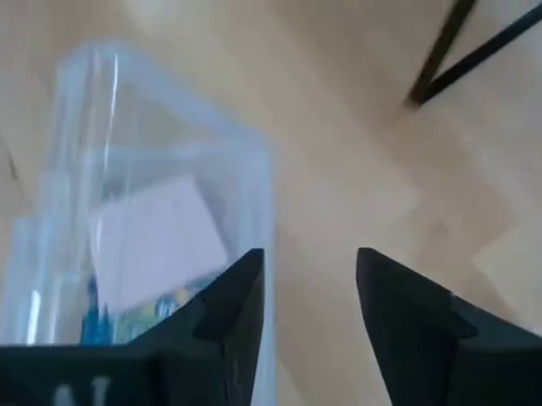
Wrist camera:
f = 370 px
Input: How much is the distance from point (116, 303) to point (49, 131), in millimeters? A rough figure will do.
Output: Roughly 159 millimeters
Input: Need depth of point (49, 131) from the camera. Measure in millimeters. A rough figure will do.
Output: Roughly 290 millimeters
Input: Give the depth of point (108, 18) relative to the camera. Measure in millimeters. A rough figure will do.
Output: Roughly 312 millimeters
Input: What depth would a depth sensor at the camera report for point (51, 175), in millimeters? A rough figure will do.
Output: Roughly 281 millimeters
Input: What distance separates point (408, 45) from the camera, in millimeters? A rough figure will do.
Output: Roughly 285 millimeters
Input: Kindly provide the distance between point (339, 349) and point (408, 45). Measure in millimeters. A rough figure will do.
Output: Roughly 232 millimeters
